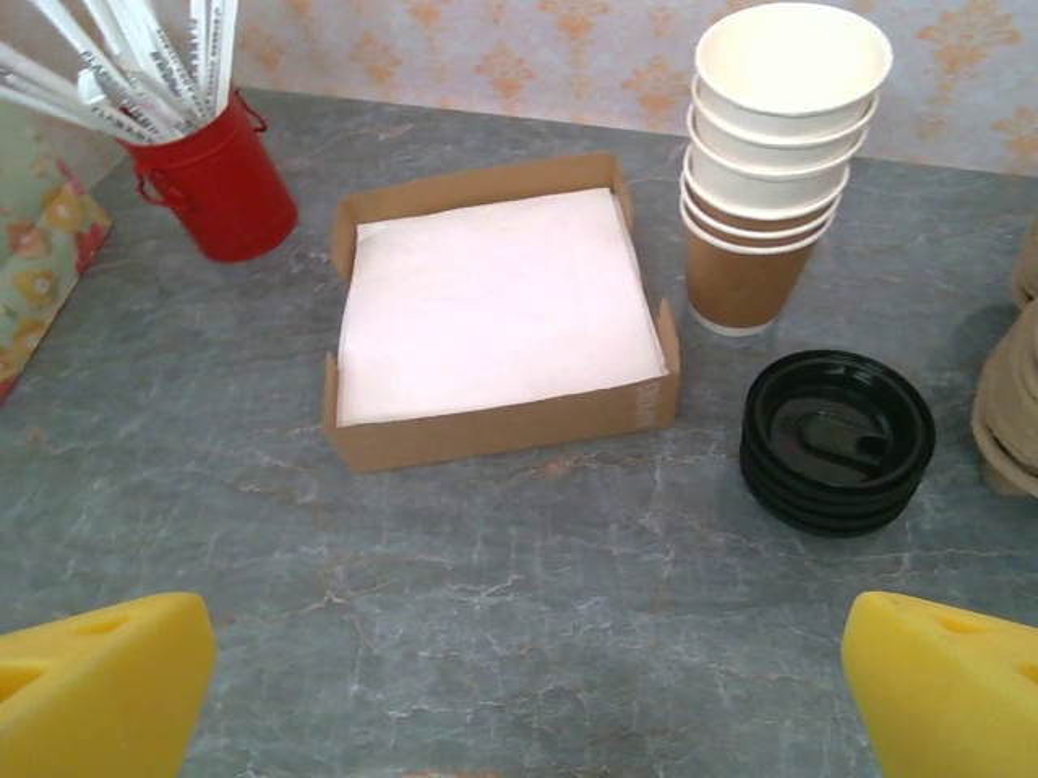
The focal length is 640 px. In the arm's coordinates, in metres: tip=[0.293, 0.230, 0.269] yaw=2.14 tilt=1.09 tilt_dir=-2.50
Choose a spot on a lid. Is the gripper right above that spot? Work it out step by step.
Lid: at (834, 422)
Going straight down, the gripper lands at: (599, 770)
Gap right in the image ≈ 0.137 m
Gap up in the image ≈ 0.155 m
Image right, in the arm's axes = (cos(yaw), sin(yaw)) = (cos(2.14), sin(2.14)) = (-0.539, 0.842)
Image up, in the arm's axes = (-sin(yaw), cos(yaw)) = (-0.842, -0.539)
Move = gap right · image right + gap up · image up = 0.137 · (-0.539, 0.842) + 0.155 · (-0.842, -0.539) = (-0.204, 0.032) m
Goal = tip + move = (0.293, 0.230) + (-0.204, 0.032) = (0.089, 0.262) m
Distance to move = √((-0.204)² + 0.032²) = 0.206 m
Lined up (within 0.02 m)? 0.206 ≥ 0.02, so no
